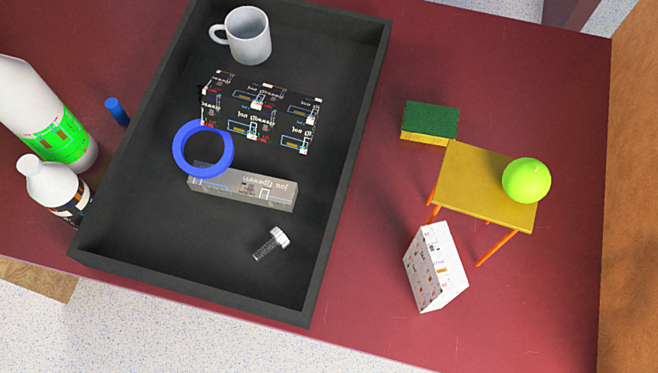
> Determine the distance from the bottle at pixel [57, 188] to the mug at pixel [245, 29].
0.501 metres
> In the actual world, the box at pixel [260, 111] is how far from the sponge at pixel [429, 123]?
0.322 metres
> How far is the box at pixel [260, 111] from me, looking through this camera?
0.838 metres
